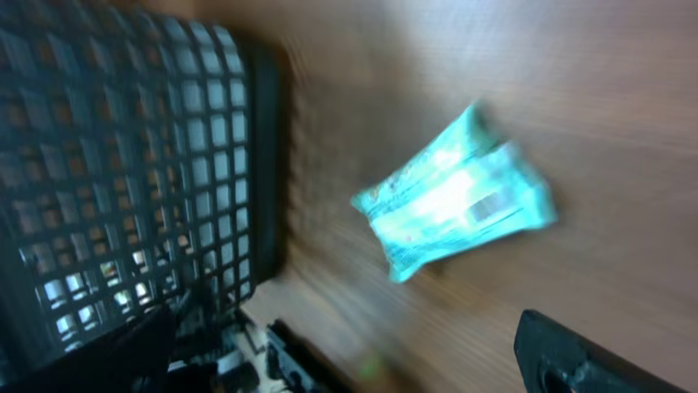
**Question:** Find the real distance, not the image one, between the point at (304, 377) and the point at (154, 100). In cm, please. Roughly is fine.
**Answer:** around 37 cm

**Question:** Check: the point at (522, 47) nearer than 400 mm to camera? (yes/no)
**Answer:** yes

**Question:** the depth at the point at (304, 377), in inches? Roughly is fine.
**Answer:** around 18 in

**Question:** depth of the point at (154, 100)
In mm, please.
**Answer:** around 279 mm

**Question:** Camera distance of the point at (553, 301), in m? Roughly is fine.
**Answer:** around 0.22 m

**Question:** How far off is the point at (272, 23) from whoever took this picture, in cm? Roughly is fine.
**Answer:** around 36 cm

